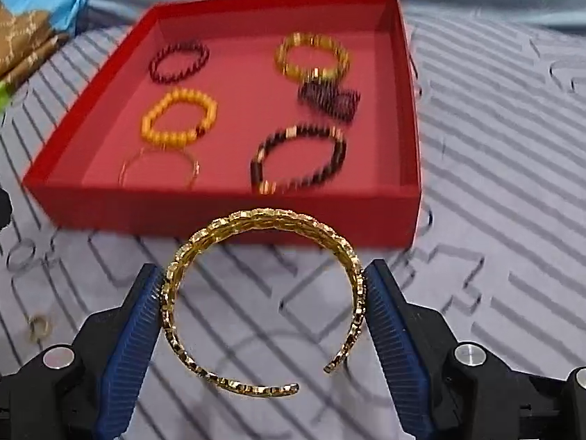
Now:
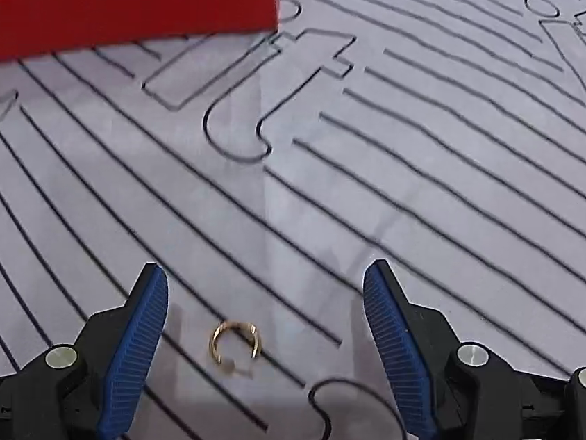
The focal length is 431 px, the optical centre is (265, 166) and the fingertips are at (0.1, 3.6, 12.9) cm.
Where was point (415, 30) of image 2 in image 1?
[536, 247]
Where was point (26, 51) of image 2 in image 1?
[143, 229]
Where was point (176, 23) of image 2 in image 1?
[313, 238]
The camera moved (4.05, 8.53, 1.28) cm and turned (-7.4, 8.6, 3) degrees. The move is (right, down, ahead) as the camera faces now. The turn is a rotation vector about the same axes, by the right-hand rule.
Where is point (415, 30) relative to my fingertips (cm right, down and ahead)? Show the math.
Same point in image 1: (536, 247)
Lens distortion: too large to triangulate
Depth by eye ≈ 21.9 cm
Right of the camera ≈ 8.3 cm
Down from the camera ≈ -7.5 cm
From the fingertips = (right, down, depth) − fingertips = (8.3, -7.5, 21.9) − (0.1, 3.6, 12.9) = (8.2, -11.1, 9.0) cm
Between the fingers? no
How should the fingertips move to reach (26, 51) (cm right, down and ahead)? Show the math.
Same point in image 1: (143, 229)
Lens distortion: too large to triangulate
Depth by eye ≈ 23.5 cm
Right of the camera ≈ -15.1 cm
Down from the camera ≈ -7.3 cm
From the fingertips = (right, down, depth) − fingertips = (-15.1, -7.3, 23.5) − (0.1, 3.6, 12.9) = (-15.2, -10.9, 10.6) cm
Between the fingers? no
